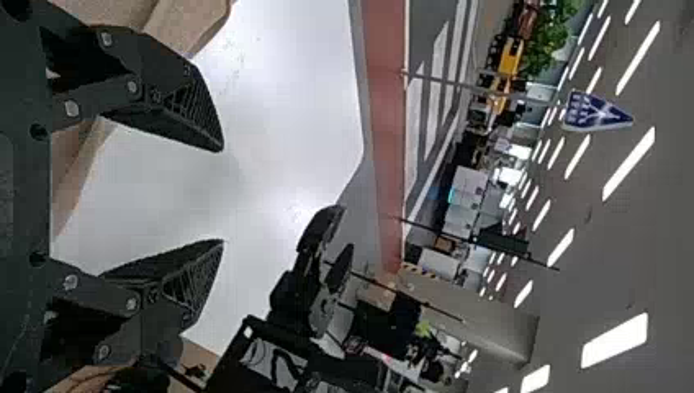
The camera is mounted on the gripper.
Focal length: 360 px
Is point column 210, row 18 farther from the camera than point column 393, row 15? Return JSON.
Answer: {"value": false}
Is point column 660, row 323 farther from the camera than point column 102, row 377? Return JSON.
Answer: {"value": true}
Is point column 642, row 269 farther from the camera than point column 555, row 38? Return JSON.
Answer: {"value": false}
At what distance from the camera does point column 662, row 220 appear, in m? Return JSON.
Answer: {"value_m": 3.54}
